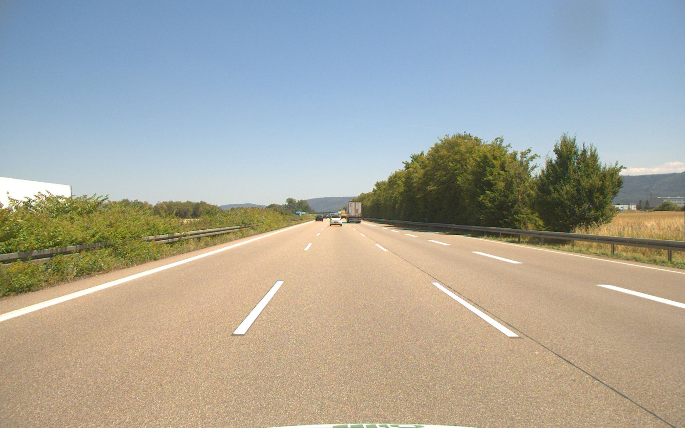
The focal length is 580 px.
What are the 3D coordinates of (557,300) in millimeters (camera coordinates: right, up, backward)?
(3865, -1582, -10625)

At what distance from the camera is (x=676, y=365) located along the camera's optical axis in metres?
6.00

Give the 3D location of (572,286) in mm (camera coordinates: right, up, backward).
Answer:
(4979, -1604, -12784)

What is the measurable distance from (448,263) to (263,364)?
1338 centimetres

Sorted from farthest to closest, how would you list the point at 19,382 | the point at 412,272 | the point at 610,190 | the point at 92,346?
the point at 610,190, the point at 412,272, the point at 92,346, the point at 19,382

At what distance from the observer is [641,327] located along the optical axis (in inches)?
320

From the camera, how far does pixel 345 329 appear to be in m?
7.72

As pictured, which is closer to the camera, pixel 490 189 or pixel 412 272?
pixel 412 272

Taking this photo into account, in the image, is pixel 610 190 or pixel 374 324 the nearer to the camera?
pixel 374 324

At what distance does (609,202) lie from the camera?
33.0 metres

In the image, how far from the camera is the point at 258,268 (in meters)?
16.6

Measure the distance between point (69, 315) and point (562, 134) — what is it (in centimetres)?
3104

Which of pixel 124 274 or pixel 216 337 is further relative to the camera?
pixel 124 274

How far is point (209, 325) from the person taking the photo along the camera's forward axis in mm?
7933

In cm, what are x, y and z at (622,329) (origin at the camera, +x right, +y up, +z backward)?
(373, -155, -785)

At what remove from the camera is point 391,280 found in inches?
542

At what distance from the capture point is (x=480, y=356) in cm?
634

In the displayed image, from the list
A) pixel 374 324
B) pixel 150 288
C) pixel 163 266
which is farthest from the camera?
pixel 163 266

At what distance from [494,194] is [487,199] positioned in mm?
1343

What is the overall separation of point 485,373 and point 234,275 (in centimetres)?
984

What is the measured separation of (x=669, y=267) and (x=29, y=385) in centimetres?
1797

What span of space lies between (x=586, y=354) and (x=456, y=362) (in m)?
1.58

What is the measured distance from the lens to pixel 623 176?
109 feet
